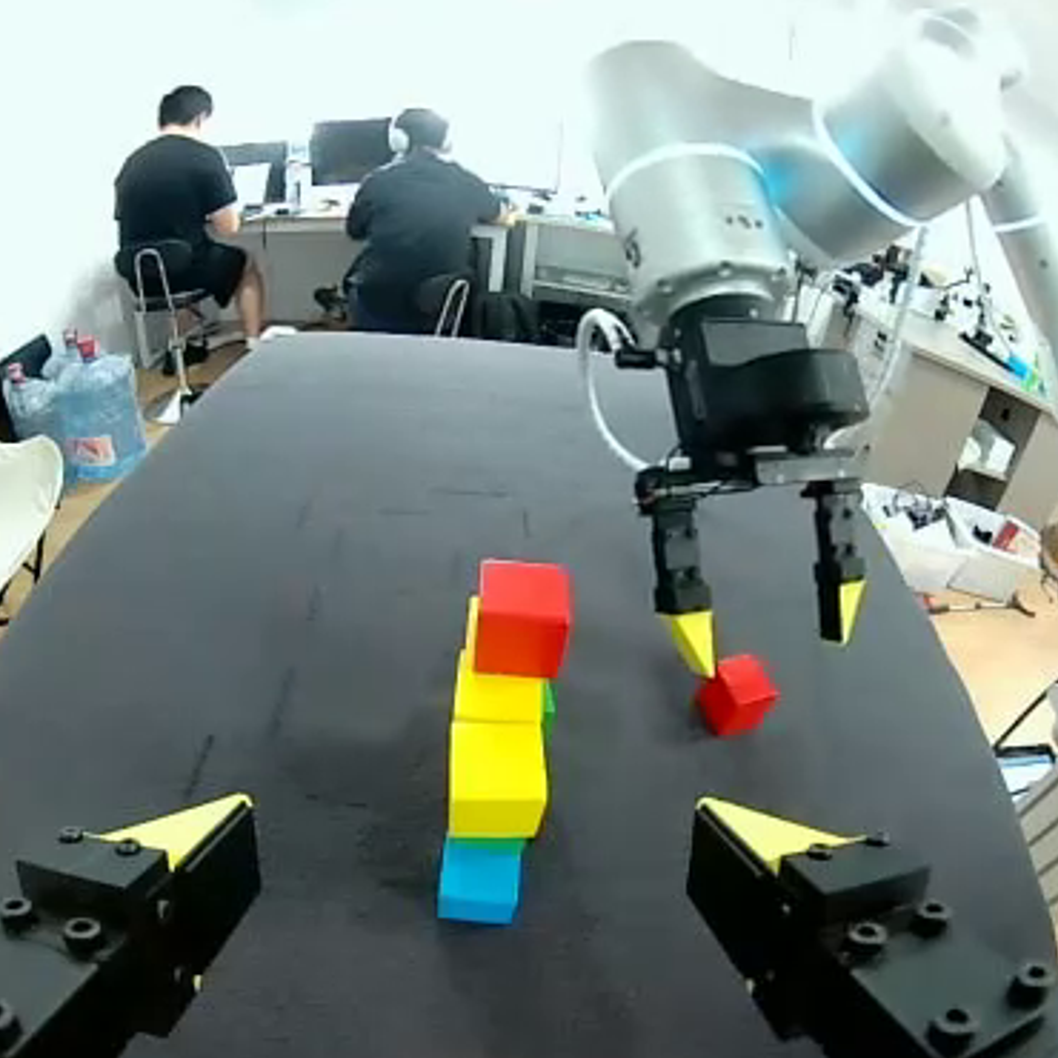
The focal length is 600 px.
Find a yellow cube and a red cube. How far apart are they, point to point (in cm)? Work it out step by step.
Yellow cube: pixel (496, 759), depth ≈ 19.0 cm
Red cube: pixel (521, 633), depth ≈ 20.1 cm
Gap in the image plane ≈ 4.1 cm
Depth gap = 20.1 - 19.0 = 1.1 cm
Total distance = √(gap in the image plane² + depth gap²) = √(4.1² + 1.1²) = 4.2 cm
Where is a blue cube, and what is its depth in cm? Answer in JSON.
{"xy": [478, 887], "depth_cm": 21.0}
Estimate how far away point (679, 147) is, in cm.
24.0
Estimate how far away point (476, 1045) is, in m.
0.185
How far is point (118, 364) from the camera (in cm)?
164.3
